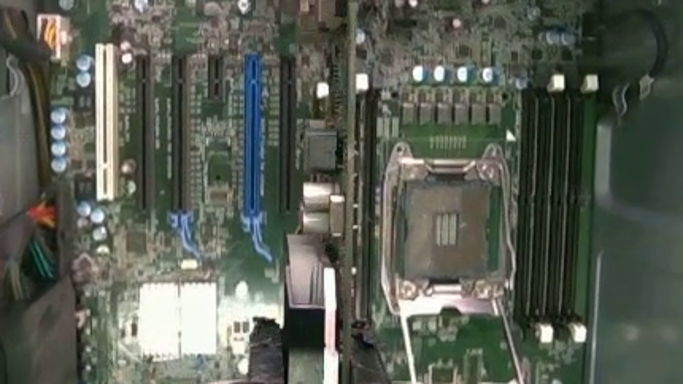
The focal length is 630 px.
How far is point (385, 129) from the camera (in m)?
0.367
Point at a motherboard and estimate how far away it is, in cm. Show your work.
Position in the image: (200, 132)
Endpoints: (56, 178), (590, 178)
Size in pixels = 590 - 56 = 534 px
True size ≈ 31.5 cm
Distance = focal length * true size / size in pixels = 630 * 31.5 / 534 = 37.2 cm
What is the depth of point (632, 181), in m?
0.344
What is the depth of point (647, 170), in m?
0.330
